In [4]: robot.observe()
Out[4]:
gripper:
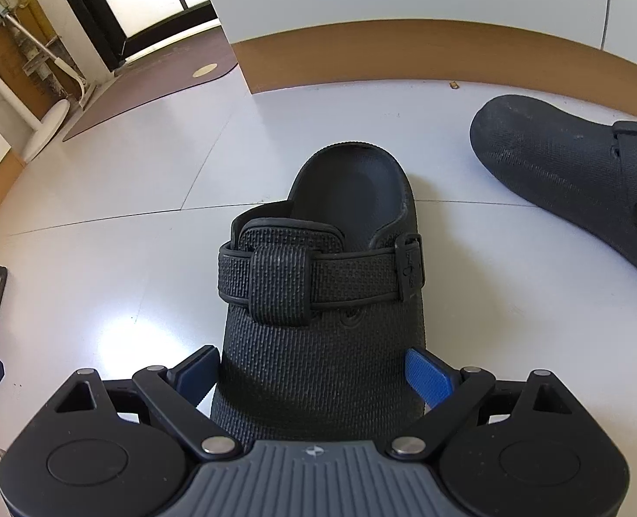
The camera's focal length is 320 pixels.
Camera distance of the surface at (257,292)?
12.1 cm.
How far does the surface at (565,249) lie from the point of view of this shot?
20.7 cm.
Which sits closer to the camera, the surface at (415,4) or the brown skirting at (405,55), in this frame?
The surface at (415,4).
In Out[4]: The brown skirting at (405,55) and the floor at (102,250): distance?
44.0 cm.
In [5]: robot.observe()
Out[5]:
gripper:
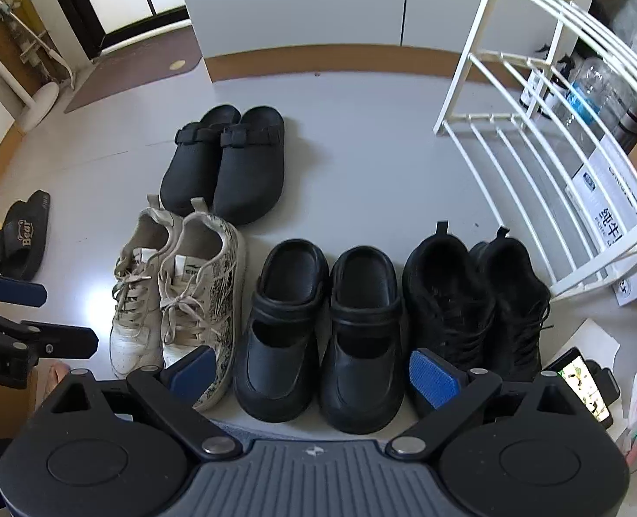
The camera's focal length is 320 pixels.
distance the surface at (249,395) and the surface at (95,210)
56.5 cm.
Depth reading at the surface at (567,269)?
47.9 cm.
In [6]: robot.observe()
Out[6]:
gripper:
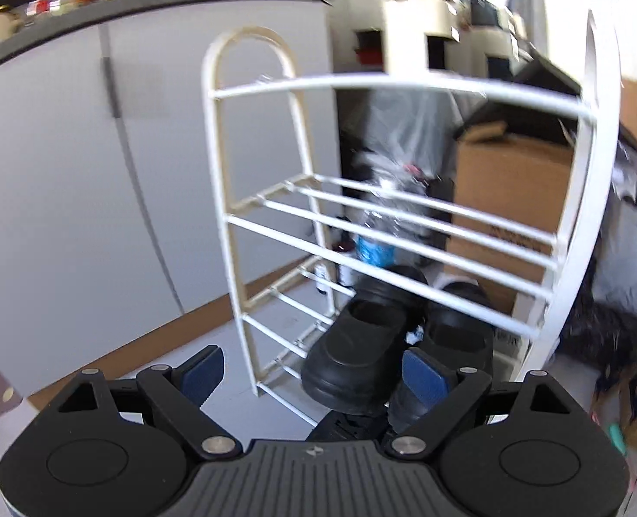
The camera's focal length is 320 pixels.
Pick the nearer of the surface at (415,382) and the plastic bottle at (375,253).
The surface at (415,382).
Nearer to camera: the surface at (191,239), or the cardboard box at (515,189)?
The cardboard box at (515,189).
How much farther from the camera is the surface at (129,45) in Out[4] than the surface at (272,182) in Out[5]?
24.0 cm.
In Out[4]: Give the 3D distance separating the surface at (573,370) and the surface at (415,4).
38.0 cm.
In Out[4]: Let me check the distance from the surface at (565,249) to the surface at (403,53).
29.3 cm.
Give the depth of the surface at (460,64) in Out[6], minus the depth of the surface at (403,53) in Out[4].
52.4 cm.
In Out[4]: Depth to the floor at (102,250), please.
32.8 cm.
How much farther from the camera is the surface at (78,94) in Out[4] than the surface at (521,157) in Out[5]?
25.6 cm.
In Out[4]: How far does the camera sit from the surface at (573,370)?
16.1 cm.
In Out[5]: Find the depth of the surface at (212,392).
40.1 cm.
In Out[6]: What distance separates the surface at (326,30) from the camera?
62.3 cm.
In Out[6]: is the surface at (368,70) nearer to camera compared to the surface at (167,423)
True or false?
False.
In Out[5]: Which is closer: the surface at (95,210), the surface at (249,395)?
The surface at (249,395).
